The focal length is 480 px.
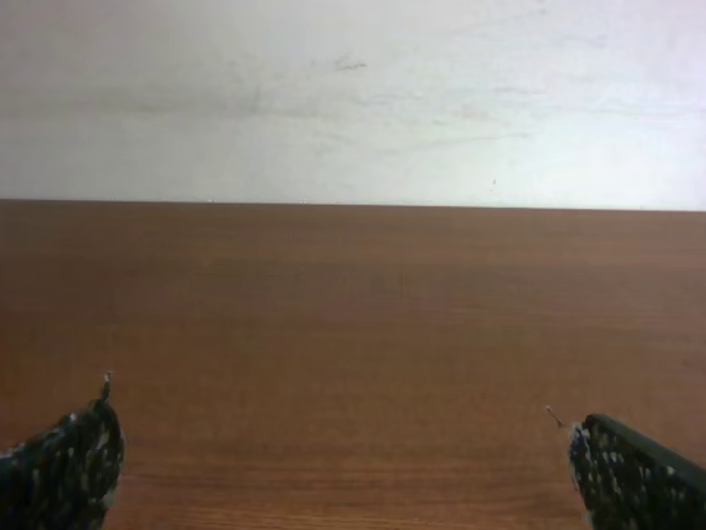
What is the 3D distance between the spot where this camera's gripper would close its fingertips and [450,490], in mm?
205

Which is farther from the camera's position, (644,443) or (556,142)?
(556,142)

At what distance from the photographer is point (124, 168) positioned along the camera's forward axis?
640 millimetres

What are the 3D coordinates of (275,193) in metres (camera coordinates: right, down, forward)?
(-0.103, -0.095, 0.642)

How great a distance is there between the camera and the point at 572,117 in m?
0.56

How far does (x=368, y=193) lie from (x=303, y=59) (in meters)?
0.18

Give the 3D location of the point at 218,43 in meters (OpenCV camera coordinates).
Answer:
(-0.156, -0.256, 0.553)

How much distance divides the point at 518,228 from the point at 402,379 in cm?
29.8

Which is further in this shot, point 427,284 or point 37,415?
point 427,284

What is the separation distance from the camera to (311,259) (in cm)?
50.3

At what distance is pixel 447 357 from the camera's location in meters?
0.37

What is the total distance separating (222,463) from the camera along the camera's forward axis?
0.938ft

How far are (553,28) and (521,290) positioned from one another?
298mm

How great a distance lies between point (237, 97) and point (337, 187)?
165mm

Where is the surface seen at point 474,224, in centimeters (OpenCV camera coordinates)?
(14.7, -4.9, 57.8)

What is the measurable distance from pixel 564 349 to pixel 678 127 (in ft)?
1.22

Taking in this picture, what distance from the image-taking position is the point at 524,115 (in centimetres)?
56.7

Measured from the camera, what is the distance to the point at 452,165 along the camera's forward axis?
23.82 inches

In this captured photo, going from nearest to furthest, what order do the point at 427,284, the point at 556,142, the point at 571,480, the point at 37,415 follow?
1. the point at 571,480
2. the point at 37,415
3. the point at 427,284
4. the point at 556,142

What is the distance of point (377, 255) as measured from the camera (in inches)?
20.16

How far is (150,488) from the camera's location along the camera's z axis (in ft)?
0.89

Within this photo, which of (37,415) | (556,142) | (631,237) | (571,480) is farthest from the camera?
(556,142)

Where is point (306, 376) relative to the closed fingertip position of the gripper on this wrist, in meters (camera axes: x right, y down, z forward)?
(-0.034, 0.048, 0.256)

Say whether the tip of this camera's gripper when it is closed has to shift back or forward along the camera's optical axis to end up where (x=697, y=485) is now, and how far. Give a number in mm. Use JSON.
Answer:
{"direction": "back", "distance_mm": 29}

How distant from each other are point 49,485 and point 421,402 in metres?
0.28

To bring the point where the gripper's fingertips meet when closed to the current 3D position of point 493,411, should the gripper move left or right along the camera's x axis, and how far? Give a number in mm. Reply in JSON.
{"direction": "right", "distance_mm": 94}

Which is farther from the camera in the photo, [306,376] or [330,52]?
[330,52]
